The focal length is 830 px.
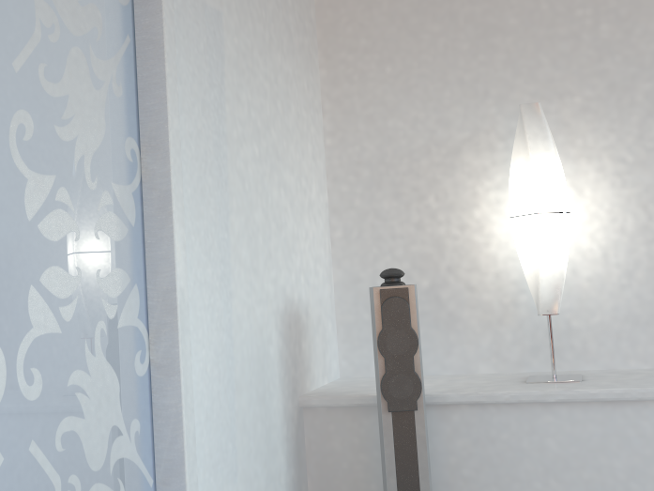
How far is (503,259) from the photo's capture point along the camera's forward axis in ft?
13.4

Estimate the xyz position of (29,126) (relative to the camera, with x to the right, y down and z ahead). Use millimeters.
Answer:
(-777, -311, 2159)

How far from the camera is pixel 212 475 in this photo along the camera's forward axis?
2.84 m

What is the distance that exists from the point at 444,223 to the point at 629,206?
879mm

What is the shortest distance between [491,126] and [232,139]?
1512 mm

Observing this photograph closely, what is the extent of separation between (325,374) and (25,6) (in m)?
2.43

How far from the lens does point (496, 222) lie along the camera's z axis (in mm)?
4113

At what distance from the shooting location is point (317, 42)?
441 centimetres

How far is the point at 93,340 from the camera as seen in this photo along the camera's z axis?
7.80ft

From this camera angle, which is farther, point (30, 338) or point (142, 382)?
point (142, 382)

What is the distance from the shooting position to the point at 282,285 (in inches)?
143

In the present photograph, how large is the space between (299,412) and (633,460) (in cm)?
139

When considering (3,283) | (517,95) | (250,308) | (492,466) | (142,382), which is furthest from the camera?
(517,95)

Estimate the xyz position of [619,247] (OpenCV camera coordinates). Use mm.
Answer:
(1383, 8, 3940)

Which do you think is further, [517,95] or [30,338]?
[517,95]

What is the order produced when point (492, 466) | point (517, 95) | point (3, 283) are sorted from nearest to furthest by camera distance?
1. point (3, 283)
2. point (492, 466)
3. point (517, 95)

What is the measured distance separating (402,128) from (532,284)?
108 centimetres

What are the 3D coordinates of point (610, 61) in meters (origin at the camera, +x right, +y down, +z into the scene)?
(1.36, -0.88, 3.97)

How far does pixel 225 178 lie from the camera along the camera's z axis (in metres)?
3.12

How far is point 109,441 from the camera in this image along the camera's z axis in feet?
7.94

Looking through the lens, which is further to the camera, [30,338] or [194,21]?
[194,21]

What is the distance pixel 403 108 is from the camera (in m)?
4.26

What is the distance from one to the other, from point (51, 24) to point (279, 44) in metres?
1.66
